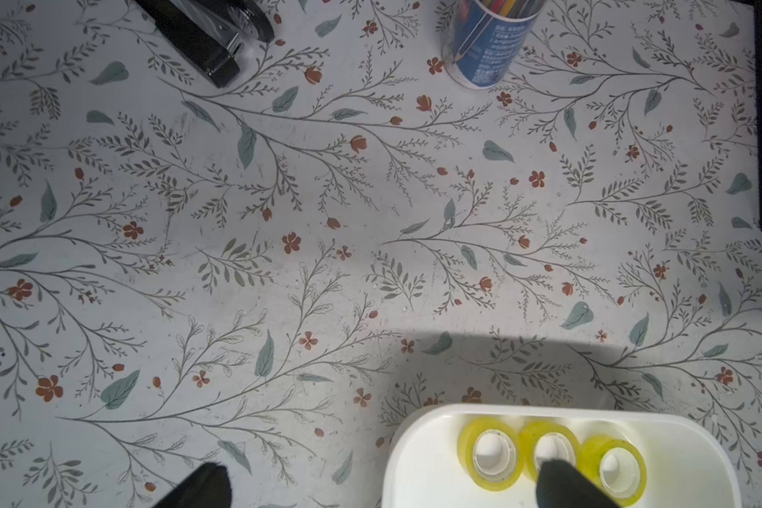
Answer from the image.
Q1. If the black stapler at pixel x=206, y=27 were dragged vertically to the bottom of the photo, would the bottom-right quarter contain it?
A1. no

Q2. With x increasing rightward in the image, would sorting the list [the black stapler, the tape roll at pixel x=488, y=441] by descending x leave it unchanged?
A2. no

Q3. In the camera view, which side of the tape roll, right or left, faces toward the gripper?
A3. left

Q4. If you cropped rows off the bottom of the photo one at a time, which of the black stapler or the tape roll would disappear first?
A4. the tape roll

